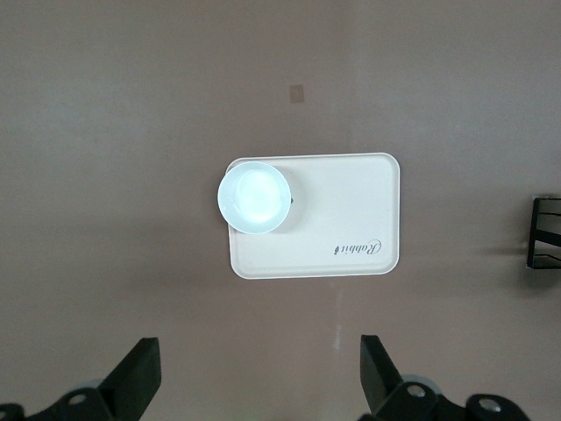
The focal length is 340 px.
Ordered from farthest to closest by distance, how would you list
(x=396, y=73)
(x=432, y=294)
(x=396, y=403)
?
(x=432, y=294) → (x=396, y=73) → (x=396, y=403)

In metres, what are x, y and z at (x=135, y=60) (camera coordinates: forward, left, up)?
(0.573, 0.251, 0.260)

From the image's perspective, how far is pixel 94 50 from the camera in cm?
57.0

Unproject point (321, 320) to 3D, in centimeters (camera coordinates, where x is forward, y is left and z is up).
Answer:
(64.0, -7.2, -20.0)

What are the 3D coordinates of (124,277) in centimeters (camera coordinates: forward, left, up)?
(62.8, 29.6, -11.7)

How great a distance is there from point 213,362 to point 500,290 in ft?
1.846

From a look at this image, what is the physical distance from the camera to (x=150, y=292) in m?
0.632

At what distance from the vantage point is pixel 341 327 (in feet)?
2.107

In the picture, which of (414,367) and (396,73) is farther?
(414,367)

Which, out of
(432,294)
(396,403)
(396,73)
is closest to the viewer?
(396,403)

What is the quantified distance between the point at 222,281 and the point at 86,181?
30.2 cm

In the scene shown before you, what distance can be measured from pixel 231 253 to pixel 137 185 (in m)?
0.207

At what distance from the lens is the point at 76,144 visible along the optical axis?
1.944 ft

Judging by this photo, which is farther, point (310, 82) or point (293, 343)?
point (293, 343)

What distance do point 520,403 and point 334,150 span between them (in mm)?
619

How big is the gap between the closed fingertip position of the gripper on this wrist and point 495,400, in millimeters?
99

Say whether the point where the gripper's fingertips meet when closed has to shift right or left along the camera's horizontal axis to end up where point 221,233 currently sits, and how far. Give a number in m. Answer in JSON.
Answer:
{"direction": "left", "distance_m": 0.102}

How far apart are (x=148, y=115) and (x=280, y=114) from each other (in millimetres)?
228

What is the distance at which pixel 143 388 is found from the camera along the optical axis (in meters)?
0.133

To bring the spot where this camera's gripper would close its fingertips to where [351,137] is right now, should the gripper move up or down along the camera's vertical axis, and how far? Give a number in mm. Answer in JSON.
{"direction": "up", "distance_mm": 196}

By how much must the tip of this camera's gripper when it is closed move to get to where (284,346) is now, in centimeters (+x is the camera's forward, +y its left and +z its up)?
(48.3, -1.3, -18.9)

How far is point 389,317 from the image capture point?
64.0cm

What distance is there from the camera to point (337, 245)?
61.9cm

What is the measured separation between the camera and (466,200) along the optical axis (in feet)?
1.997

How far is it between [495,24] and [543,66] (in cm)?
11.0

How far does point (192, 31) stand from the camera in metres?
0.566

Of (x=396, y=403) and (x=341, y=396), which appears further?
(x=341, y=396)
